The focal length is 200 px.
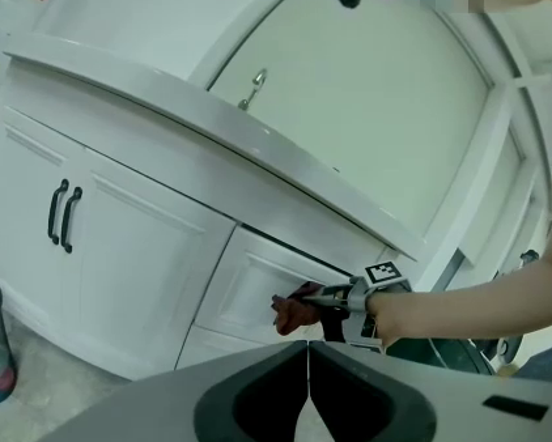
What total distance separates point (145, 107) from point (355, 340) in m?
0.465

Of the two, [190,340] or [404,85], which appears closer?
[190,340]

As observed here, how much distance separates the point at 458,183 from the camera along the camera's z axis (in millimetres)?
1078

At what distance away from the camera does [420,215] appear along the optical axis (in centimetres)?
111.5

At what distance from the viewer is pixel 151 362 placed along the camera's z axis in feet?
1.137

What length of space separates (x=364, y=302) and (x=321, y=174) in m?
0.208

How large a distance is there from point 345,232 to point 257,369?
32.0 cm

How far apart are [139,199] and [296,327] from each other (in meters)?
0.347

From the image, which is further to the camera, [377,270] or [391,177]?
[391,177]

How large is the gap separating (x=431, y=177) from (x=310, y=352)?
144.2cm

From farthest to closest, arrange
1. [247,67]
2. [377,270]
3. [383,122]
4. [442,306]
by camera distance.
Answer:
[383,122] → [247,67] → [377,270] → [442,306]

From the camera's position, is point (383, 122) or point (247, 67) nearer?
point (247, 67)

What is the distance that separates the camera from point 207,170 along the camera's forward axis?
0.977ft

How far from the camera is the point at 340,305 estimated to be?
310mm

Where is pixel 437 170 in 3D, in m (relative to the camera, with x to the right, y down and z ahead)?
(1.064, -0.375, 1.065)

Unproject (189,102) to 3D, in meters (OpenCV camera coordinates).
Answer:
(-0.119, -0.161, 0.246)

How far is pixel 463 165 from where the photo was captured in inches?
42.64

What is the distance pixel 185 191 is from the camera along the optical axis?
11.77 inches

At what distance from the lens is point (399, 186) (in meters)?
1.045

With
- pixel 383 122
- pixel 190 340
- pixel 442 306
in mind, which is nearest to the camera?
pixel 442 306

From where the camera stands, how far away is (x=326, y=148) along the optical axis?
946 mm

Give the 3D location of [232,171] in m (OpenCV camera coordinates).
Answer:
(-0.067, -0.076, 0.304)

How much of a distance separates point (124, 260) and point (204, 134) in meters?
0.247
